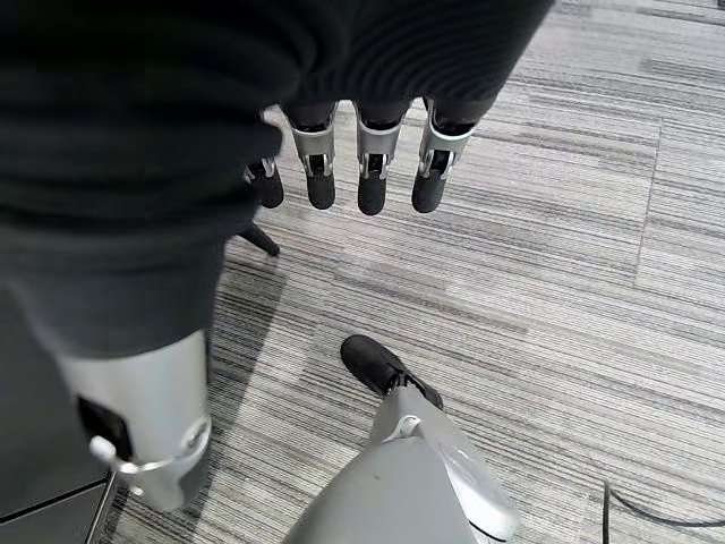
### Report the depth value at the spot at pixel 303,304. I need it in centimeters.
About 62.9 cm

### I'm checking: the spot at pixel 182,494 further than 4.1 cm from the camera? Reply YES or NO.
YES

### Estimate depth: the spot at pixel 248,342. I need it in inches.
About 24.8 in

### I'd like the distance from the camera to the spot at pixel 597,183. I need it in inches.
About 23.2 in

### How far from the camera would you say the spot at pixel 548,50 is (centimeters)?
About 66.2 cm

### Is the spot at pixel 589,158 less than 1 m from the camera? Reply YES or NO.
YES

